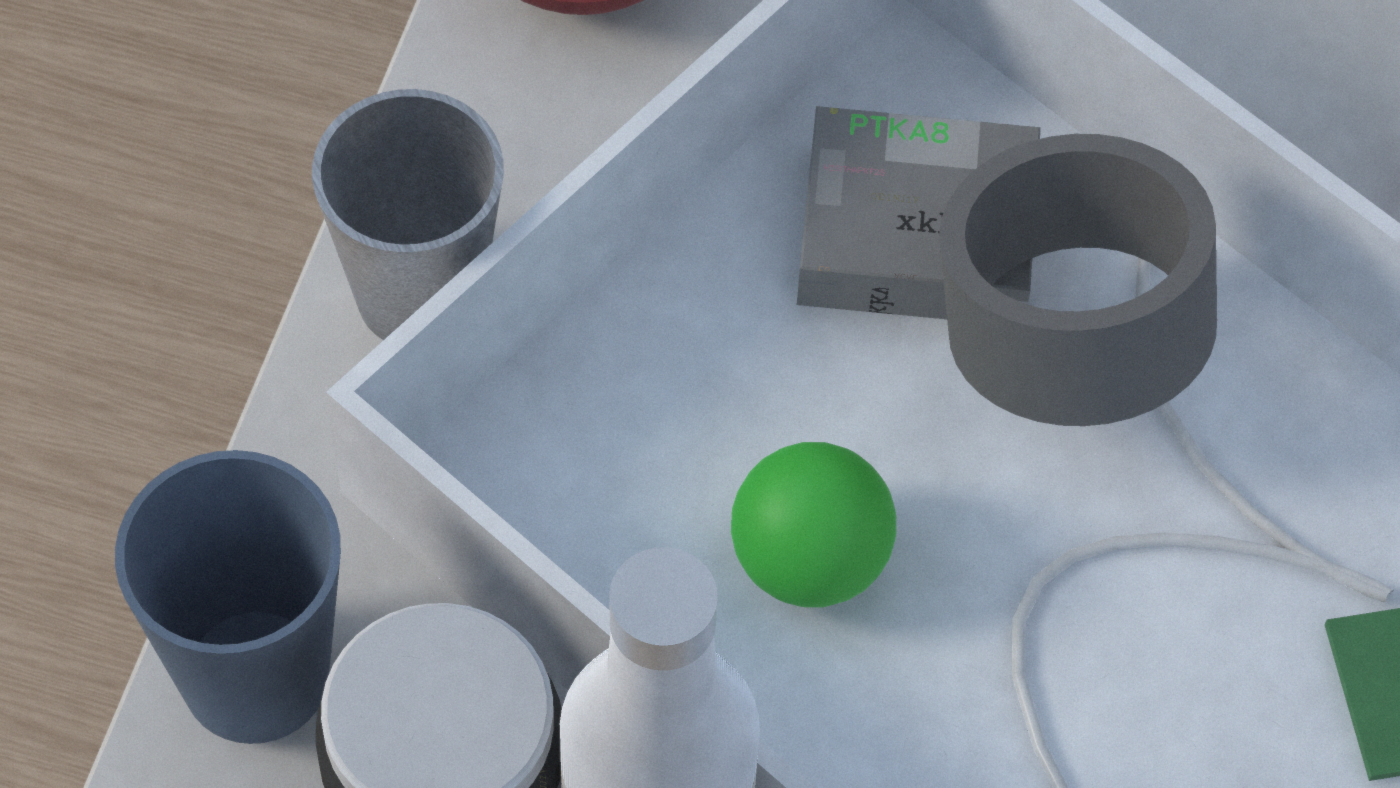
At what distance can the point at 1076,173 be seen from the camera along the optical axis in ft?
4.094

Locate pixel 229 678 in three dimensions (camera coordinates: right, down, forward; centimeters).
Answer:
(-15.1, 9.1, 114.8)

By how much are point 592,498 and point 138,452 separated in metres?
0.773

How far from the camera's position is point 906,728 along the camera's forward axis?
1.220 meters

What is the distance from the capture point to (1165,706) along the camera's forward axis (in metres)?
1.226

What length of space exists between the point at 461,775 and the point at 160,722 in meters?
0.169

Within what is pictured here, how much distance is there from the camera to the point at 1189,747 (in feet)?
4.000

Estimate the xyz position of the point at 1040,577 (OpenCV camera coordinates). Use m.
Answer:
(0.118, 0.064, 1.243)

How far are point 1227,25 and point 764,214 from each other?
0.198m

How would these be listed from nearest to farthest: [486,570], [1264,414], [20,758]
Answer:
[486,570], [1264,414], [20,758]

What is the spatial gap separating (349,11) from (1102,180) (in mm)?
955

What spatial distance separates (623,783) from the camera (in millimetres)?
1051

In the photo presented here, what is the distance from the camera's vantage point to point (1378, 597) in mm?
1244

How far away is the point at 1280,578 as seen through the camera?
4.101 ft

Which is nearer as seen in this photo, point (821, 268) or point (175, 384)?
point (821, 268)

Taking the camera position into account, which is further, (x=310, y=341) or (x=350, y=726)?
(x=310, y=341)

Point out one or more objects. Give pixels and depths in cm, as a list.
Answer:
- cup (407, 196): 128.4 cm

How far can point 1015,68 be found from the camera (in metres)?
1.338
